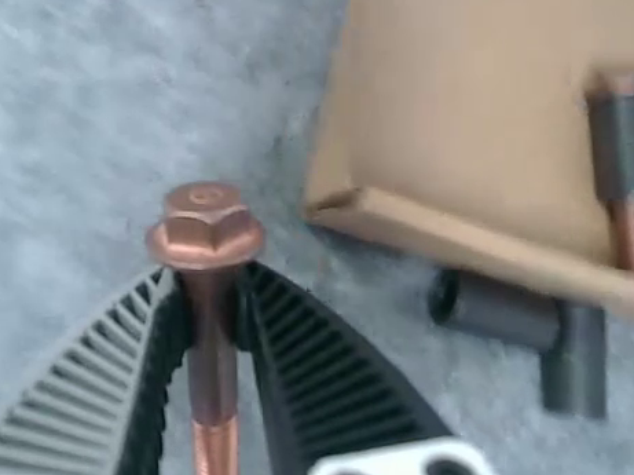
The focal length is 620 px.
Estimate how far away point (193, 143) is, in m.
0.17
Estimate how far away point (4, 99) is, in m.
0.16
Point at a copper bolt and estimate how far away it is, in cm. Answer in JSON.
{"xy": [209, 234], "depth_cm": 11.6}
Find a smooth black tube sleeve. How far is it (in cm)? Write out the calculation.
Location: (472, 303)
Opposite edges: (487, 337), (501, 282)
Size in pixels = sqrt((501 - 487)^2 + (337 - 282)^2) = 57 px
True size ≈ 1.6 cm
Depth = focal length * true size / size in pixels = 620 * 1.6 / 57 = 17.4 cm
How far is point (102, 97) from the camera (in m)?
0.17
